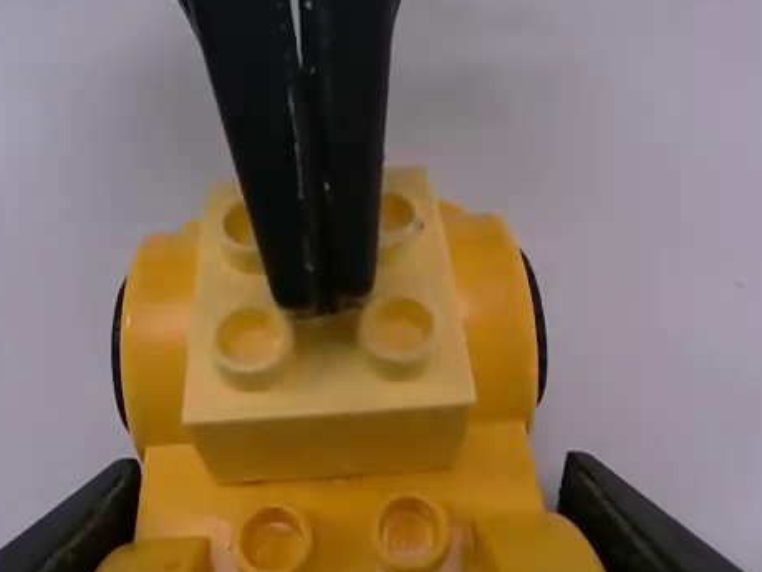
The vertical component of the block at (x=361, y=390)'s offset from the gripper axis, in the wrist image, is 29 mm up.
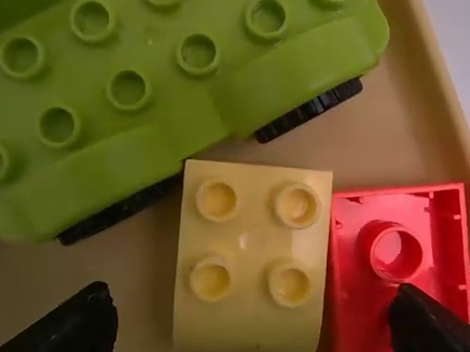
The vertical component of the pale yellow block at (x=250, y=284)'s offset from the gripper axis, in the wrist image, is 9 mm up.
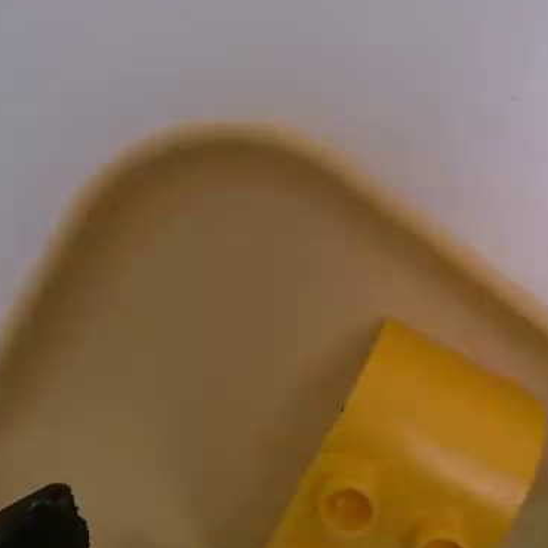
The vertical component of the curved yellow block's offset from the gripper axis, in the wrist image, is 9 mm up.
